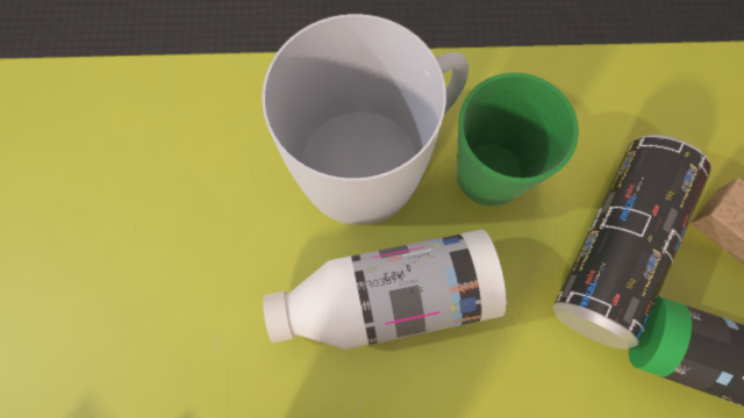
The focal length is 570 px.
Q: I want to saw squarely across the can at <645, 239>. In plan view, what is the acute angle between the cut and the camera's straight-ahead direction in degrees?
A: 61 degrees
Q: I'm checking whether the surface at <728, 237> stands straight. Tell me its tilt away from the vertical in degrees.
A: 0 degrees
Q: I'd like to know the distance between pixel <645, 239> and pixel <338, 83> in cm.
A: 21.6 cm
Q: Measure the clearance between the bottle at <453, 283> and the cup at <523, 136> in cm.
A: 2.3 cm
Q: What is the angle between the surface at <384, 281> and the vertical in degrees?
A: 81 degrees
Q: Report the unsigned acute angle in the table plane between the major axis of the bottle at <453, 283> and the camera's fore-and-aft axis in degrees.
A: 79 degrees
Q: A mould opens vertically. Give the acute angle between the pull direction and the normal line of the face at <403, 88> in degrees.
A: 87 degrees
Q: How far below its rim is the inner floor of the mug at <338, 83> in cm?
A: 10.8 cm
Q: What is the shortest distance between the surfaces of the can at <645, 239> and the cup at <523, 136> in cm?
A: 4.5 cm
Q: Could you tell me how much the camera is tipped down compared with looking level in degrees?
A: 74 degrees
